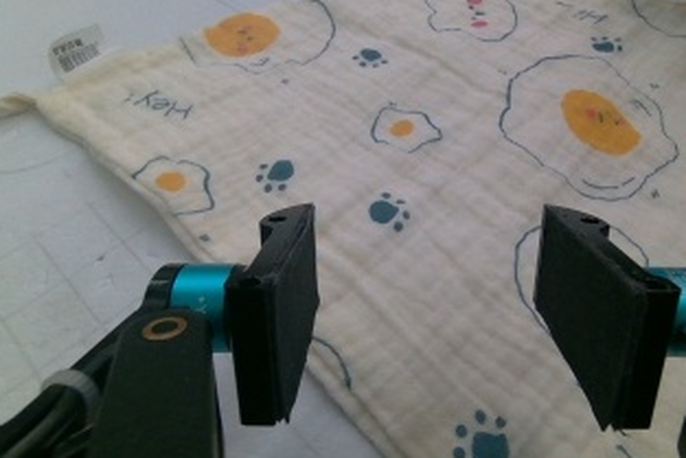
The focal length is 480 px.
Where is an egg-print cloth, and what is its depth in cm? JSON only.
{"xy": [454, 93], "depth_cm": 21.6}
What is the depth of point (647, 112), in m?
0.209
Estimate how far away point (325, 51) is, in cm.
23.5
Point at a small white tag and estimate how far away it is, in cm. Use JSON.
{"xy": [75, 49], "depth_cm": 23.2}
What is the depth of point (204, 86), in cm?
21.6
